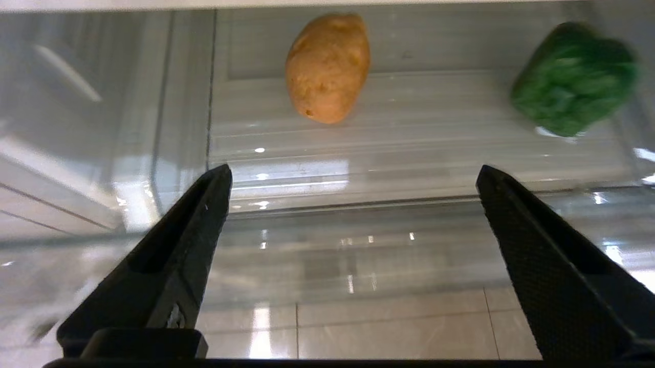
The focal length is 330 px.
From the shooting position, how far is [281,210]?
0.315 metres

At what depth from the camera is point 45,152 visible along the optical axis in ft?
0.700

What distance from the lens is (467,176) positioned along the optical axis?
0.997ft

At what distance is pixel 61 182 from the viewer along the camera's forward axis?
0.241m

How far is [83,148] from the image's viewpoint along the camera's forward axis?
232mm

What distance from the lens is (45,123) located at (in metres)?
0.202

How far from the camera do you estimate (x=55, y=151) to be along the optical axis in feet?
0.714
